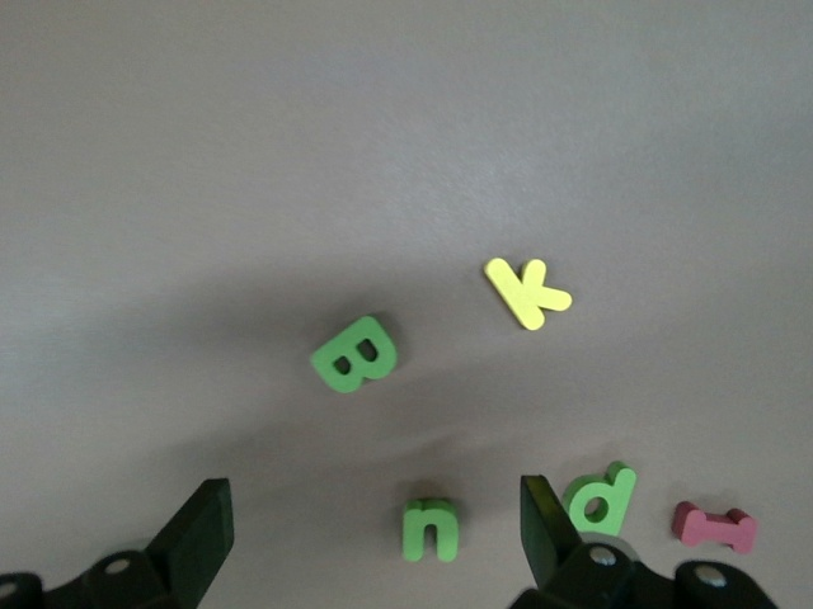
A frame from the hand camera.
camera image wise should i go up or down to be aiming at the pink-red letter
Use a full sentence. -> As shown by the wrist cam, the gripper reaches the pink-red letter in aim by moving down.
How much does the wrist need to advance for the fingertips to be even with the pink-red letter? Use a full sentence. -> The along-axis distance from the fingertips to the pink-red letter works out to 41 mm.
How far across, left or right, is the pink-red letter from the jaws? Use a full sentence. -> To line the gripper up with the pink-red letter, it needs to move 143 mm right.
